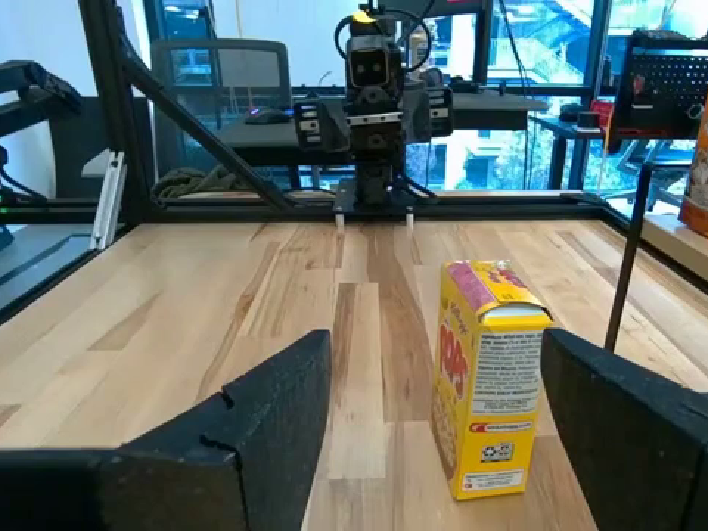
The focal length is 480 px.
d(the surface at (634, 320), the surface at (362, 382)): 283 mm
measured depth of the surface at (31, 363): 426 mm
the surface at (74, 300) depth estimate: 531 mm
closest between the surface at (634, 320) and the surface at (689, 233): the surface at (689, 233)
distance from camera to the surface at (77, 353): 438 mm
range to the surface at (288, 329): 462 mm
